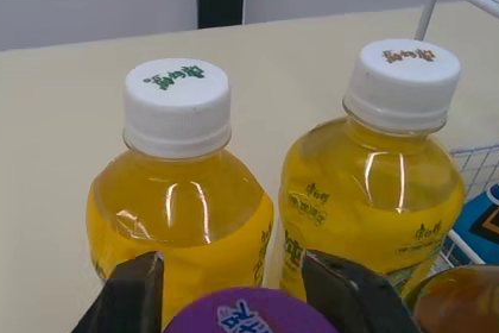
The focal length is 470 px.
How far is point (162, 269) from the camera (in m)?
0.088
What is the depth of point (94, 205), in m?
0.146
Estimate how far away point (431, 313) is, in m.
0.116
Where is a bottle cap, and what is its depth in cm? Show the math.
Pixel: (404, 79)
Edges: (353, 71), (450, 100)
Size in pixels = √((450 − 353)² + (100 − 71)²) = 101 px
Actual size ≈ 2.8 cm
Depth = focal length × actual size / size in pixels = 470 × 2.8 / 101 = 13.0 cm
